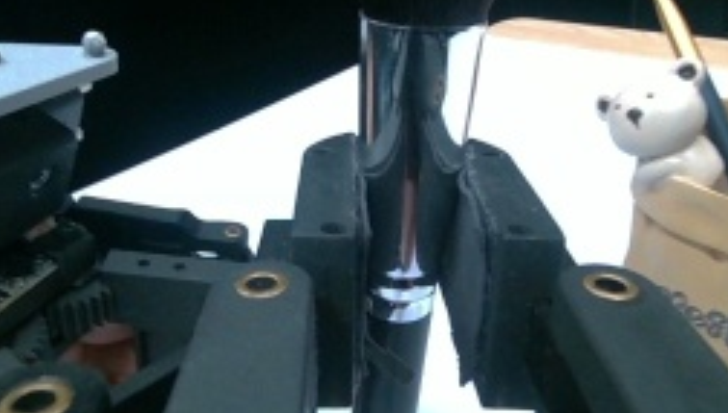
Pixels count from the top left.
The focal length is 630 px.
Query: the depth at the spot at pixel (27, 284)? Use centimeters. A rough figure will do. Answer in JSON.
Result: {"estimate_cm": 16}
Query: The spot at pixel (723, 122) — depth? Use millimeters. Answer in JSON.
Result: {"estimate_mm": 211}
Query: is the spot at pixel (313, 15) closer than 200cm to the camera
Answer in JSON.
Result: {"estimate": true}
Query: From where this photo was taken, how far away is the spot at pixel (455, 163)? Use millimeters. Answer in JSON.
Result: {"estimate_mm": 91}
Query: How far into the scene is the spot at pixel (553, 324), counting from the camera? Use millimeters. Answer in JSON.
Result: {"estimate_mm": 74}
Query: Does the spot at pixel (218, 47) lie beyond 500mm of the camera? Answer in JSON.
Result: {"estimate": true}
